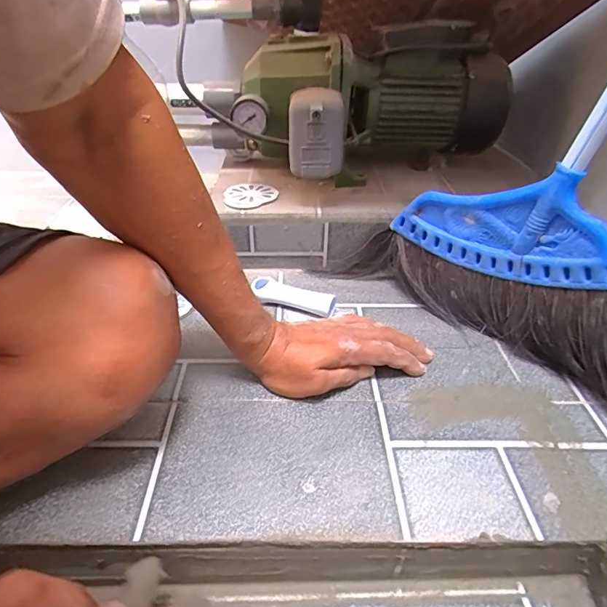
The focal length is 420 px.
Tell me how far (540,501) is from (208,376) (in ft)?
1.03

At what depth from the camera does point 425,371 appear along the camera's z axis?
0.45 m

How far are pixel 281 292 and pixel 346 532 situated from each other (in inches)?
11.31

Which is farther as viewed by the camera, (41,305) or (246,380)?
(246,380)

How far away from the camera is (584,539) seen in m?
0.32

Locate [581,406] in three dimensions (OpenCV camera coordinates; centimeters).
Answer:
(27.3, 10.1, 42.3)

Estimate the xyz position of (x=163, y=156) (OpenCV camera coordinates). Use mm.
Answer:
(-96, -101, 287)

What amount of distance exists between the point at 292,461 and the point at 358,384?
11.0cm

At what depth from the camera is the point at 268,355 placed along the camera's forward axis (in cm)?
40.8

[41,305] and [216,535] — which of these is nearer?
[41,305]

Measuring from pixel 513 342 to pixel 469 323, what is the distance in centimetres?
5.2

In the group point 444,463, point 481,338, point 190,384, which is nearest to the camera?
point 444,463

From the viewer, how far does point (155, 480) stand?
0.35m

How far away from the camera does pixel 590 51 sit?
0.56 m

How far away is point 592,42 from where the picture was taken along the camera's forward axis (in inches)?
21.63

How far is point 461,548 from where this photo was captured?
0.32 metres

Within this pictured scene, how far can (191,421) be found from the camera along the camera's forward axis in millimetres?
396

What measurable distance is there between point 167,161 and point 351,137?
1.252 feet

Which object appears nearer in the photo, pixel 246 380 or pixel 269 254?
pixel 246 380

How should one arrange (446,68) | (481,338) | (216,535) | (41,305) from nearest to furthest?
(41,305), (216,535), (481,338), (446,68)

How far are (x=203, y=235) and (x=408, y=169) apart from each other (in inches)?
18.12

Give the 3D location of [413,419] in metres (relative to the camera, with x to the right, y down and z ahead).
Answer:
(0.103, 0.109, 0.404)

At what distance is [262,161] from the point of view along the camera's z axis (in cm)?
69.4
